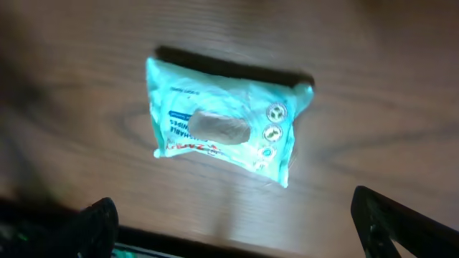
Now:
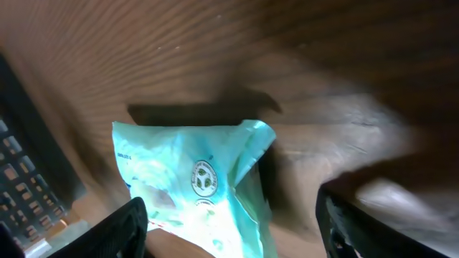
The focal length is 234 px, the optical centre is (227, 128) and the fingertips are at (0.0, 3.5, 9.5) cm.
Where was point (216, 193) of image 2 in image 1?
[284, 122]
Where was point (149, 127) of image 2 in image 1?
[201, 72]
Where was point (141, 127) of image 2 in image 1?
[192, 70]
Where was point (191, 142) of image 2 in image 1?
[265, 90]
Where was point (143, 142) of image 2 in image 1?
[213, 83]
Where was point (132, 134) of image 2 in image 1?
[192, 74]
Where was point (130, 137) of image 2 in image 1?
[192, 77]
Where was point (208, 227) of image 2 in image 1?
[267, 141]
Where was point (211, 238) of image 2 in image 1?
[264, 148]
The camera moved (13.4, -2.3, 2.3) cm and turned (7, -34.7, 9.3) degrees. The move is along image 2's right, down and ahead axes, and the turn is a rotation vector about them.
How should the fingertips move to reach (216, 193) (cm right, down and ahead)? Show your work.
In image 1: (284, 122)
Lens distortion: small
With the camera's turn undone = (284, 122) rotated by (-7, 34.7, -9.3) degrees = (490, 127)
Shift in x = 490 − 216 = 274 px
Pixels from centre = 490 − 227 = 263 px
Depth = (focal length × move right − pixels from centre × move ahead) ÷ shift = (234 × 13.4 − 263 × 2.3) ÷ 274 = (3135.6 − 604.9) ÷ 274 = 2530.7 ÷ 274 = 9.2 cm
Right of the camera = (x − centre x) × depth ÷ focal length = (216 − 227) × 9.2 ÷ 234 = -0.4 cm
Down from the camera = (y − centre y) × depth ÷ focal length = (193 − 128) × 9.2 ÷ 234 = 2.6 cm
From the fingertips = (right, down, depth) − fingertips = (-0.4, 2.6, 9.2) − (0.0, 3.5, 9.5) = (-0.4, -0.9, -0.3) cm
Between the fingers? yes
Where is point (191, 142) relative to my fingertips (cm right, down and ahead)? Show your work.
In image 1: (265, 90)
Lens distortion: small
With the camera's turn undone = (265, 90) rotated by (-7, 34.7, -9.3) degrees = (441, 90)
Shift in x = 441 − 191 = 250 px
Pixels from centre = 441 − 227 = 214 px
Depth = (focal length × move right − pixels from centre × move ahead) ÷ shift = (234 × 13.4 − 214 × 2.3) ÷ 250 = (3135.6 − 492.2) ÷ 250 = 2643.4 ÷ 250 = 10.6 cm
Right of the camera = (x − centre x) × depth ÷ focal length = (191 − 227) × 10.6 ÷ 234 = -1.6 cm
Down from the camera = (y − centre y) × depth ÷ focal length = (142 − 128) × 10.6 ÷ 234 = 0.6 cm
From the fingertips = (right, down, depth) − fingertips = (-1.6, 0.6, 10.6) − (0.0, 3.5, 9.5) = (-1.6, -2.9, 1.1) cm
Between the fingers? no
